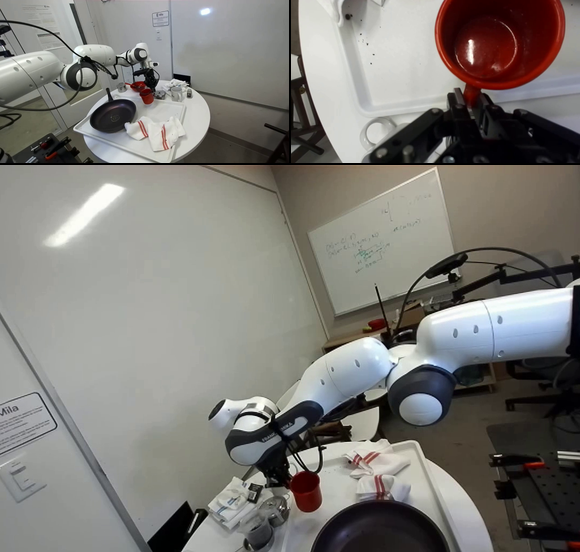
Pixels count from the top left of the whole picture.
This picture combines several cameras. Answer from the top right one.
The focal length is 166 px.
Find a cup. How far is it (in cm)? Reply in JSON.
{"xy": [499, 47], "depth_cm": 17.2}
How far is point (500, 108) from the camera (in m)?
0.130
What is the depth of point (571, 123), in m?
0.246
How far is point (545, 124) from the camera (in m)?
0.108
